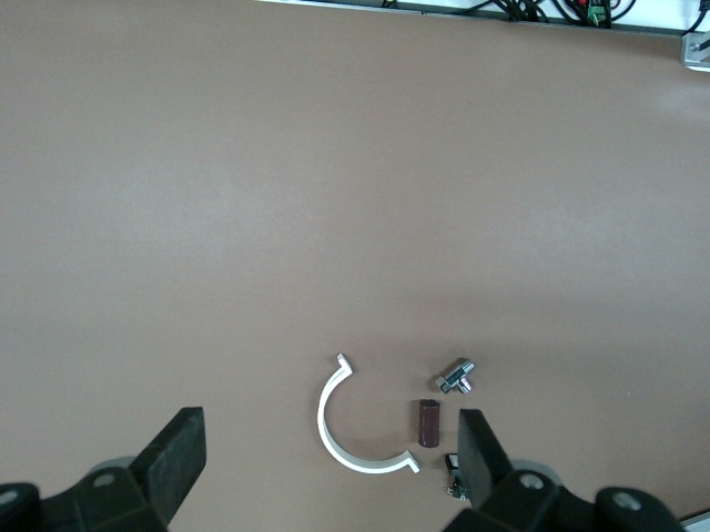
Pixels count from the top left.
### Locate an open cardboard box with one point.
No open cardboard box in view, so I can't say.

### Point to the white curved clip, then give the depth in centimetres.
(337,449), 61.0 cm

